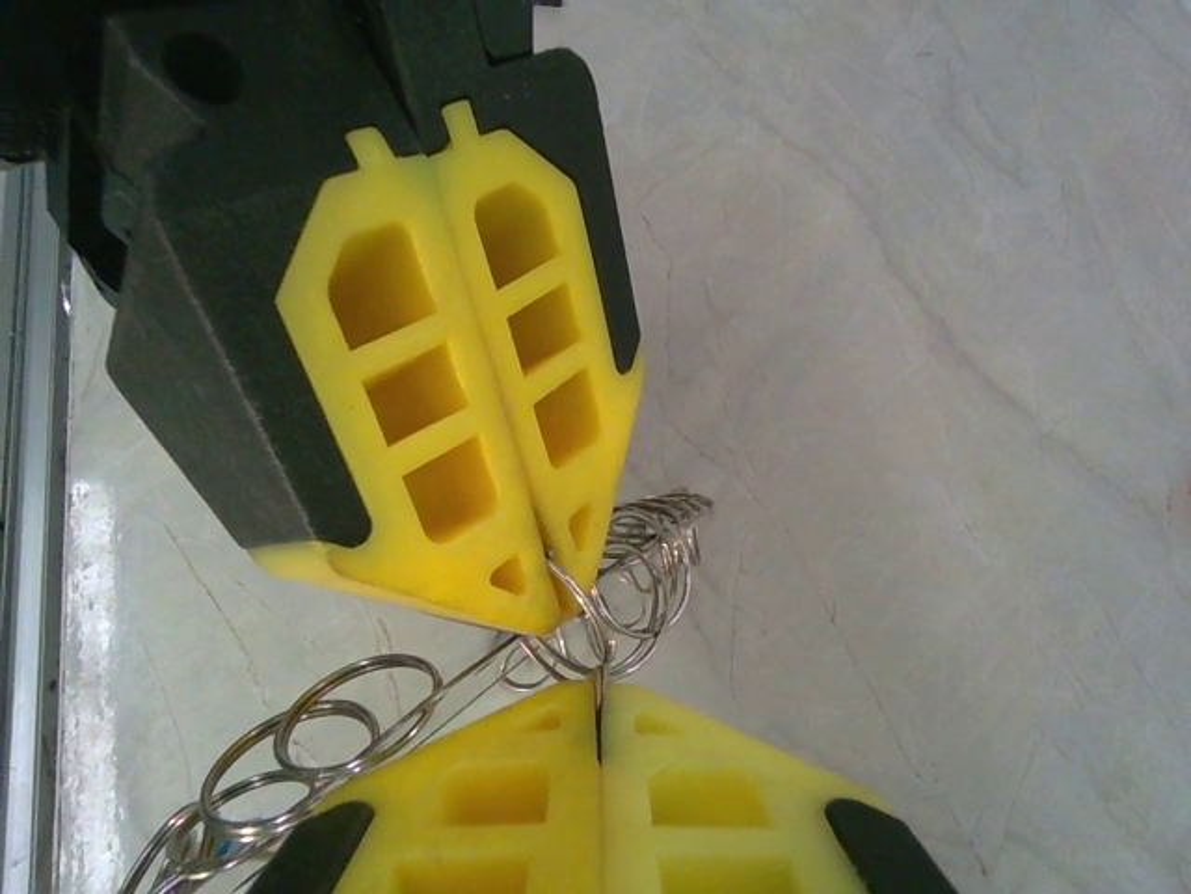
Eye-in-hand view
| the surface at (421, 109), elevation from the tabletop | 0.196m |
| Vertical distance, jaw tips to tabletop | 0.153m |
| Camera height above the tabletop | 0.249m |
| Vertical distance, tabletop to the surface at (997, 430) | 0.000m |
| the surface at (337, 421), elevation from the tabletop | 0.184m |
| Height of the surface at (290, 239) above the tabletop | 0.195m |
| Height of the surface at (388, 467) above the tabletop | 0.179m |
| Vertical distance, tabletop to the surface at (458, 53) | 0.197m |
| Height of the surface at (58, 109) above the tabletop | 0.187m |
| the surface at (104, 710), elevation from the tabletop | 0.000m |
